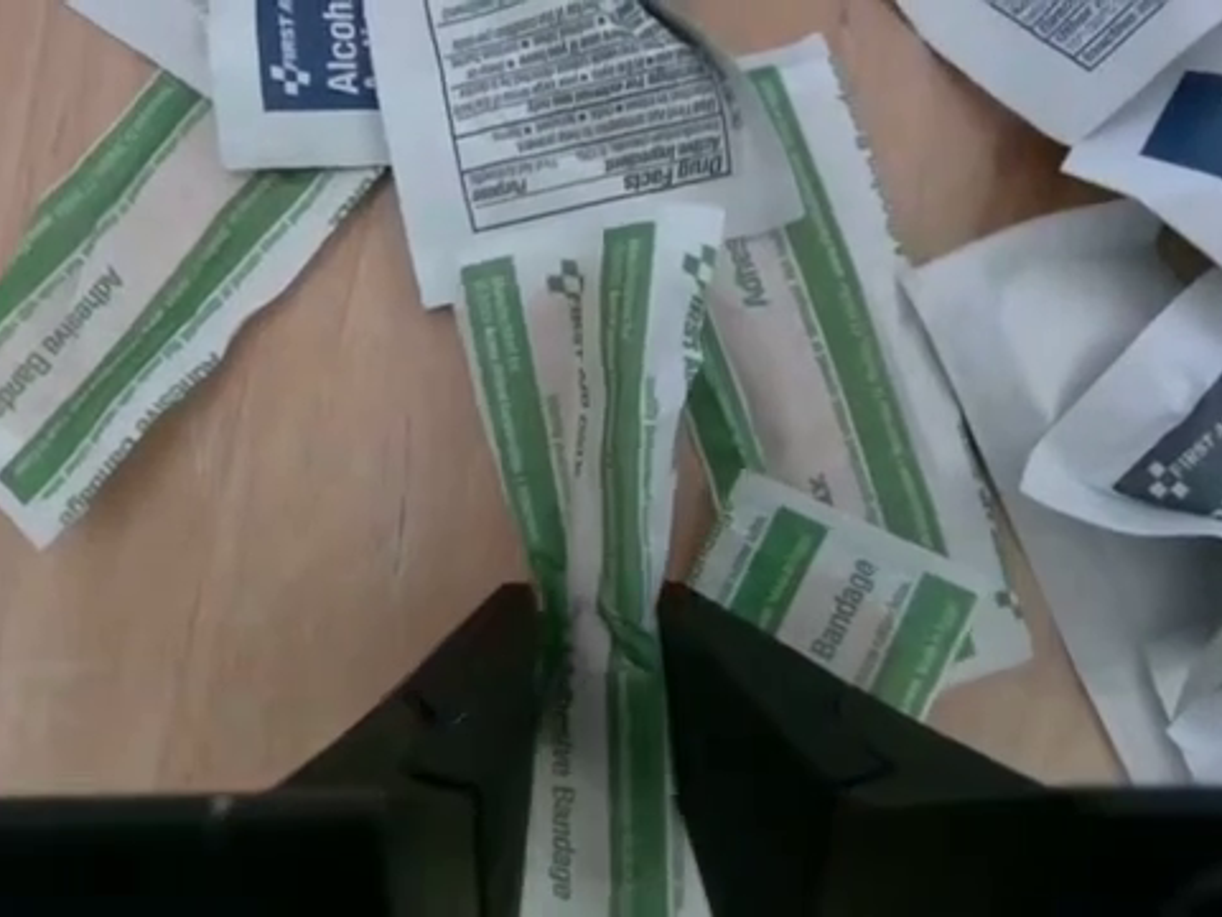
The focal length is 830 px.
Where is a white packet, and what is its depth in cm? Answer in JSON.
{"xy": [288, 47], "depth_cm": 10.3}
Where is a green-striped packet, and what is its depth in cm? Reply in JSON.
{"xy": [171, 240], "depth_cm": 10.6}
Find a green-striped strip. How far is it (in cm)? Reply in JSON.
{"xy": [90, 189], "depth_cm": 10.7}
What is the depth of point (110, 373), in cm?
10.5
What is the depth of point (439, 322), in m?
0.107
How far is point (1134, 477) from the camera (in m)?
0.097
